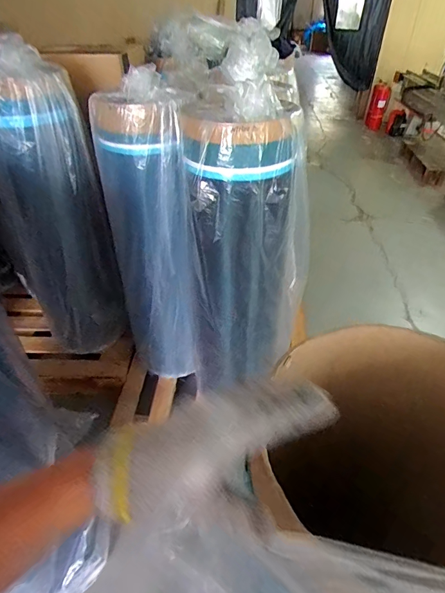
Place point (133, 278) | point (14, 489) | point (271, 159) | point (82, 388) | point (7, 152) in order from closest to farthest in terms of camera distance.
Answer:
point (14, 489) < point (271, 159) < point (7, 152) < point (133, 278) < point (82, 388)

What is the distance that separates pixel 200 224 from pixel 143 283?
468 millimetres

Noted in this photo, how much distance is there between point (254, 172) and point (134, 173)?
0.376 metres

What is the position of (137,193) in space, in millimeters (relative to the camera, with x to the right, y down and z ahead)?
(-255, -310, 1107)

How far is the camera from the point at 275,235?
3.261 ft

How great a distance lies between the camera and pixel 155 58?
1.704 meters

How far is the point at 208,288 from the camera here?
1.107 metres

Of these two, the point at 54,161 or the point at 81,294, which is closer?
the point at 54,161

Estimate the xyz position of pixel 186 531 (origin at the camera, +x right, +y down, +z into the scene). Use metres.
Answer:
(-0.047, 0.309, 0.482)

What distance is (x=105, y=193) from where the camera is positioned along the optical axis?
44.57 inches

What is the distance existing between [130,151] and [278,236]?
1.522 feet

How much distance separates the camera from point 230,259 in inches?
40.91

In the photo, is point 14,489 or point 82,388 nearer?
point 14,489

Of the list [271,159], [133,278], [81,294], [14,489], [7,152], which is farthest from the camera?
[81,294]

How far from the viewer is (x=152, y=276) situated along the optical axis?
1.287 metres

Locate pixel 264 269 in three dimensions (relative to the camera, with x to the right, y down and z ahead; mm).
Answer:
(122, -77, 1060)

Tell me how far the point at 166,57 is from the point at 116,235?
1023 millimetres

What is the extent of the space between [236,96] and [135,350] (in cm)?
110.4

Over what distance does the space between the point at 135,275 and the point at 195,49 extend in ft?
3.937

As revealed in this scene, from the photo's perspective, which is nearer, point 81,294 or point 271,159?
point 271,159

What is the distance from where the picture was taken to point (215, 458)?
0.775 feet

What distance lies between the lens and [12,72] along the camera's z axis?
974 mm

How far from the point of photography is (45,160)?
1.106 metres
